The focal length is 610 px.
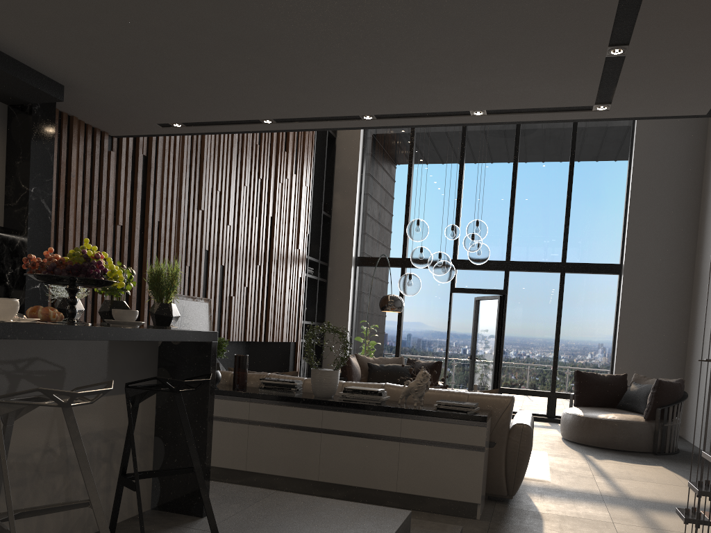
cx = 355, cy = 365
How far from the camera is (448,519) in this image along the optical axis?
4.02m

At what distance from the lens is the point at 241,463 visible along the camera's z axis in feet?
14.9

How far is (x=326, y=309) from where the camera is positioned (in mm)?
10530

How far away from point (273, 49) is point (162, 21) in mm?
559

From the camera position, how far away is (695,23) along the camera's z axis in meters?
2.67

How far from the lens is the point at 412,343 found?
10.4 metres

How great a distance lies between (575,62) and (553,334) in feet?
23.0

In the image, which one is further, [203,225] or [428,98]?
[203,225]

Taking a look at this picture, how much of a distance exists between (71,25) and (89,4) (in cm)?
29

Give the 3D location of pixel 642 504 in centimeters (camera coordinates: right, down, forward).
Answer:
(224, 109, 474)

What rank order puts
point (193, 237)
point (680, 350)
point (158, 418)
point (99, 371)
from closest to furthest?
point (99, 371) < point (158, 418) < point (193, 237) < point (680, 350)

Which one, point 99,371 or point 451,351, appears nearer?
point 99,371

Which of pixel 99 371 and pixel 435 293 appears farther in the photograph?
pixel 435 293

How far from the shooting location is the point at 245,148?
275 inches

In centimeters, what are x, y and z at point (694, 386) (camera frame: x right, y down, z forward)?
(466, 29, 835)

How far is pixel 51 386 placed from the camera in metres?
2.36

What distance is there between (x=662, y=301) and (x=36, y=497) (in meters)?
8.95

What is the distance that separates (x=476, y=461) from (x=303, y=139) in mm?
6174

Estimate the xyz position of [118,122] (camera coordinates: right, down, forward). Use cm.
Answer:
(-177, -182, 455)

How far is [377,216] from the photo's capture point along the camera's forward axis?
10496 mm

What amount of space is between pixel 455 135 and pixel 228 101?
6.90 m

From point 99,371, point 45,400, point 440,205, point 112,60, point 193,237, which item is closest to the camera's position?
point 45,400

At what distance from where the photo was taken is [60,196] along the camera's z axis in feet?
14.5
